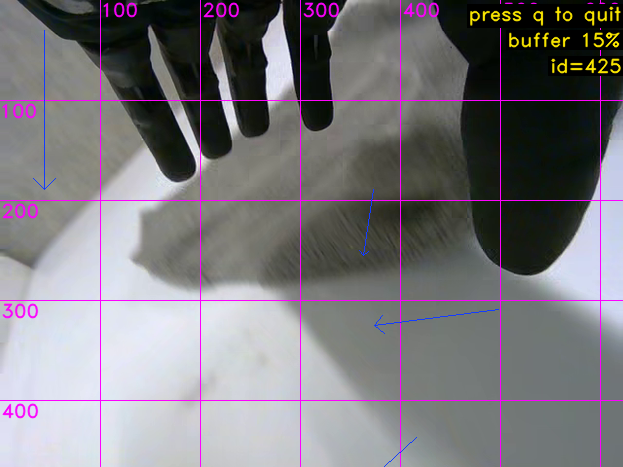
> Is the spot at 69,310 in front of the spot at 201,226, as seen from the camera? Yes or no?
No.
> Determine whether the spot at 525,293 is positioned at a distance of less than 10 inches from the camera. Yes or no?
Yes.
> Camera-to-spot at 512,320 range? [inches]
Estimated at 6.0 inches.
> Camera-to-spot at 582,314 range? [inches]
Approximately 5.6 inches.
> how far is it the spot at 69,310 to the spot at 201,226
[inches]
Close to 8.4 inches.
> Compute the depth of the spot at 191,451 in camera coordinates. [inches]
About 8.0 inches.
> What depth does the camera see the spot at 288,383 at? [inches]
The camera is 7.6 inches from the spot at 288,383.
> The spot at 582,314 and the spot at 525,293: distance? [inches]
Around 0.8 inches, point to point.
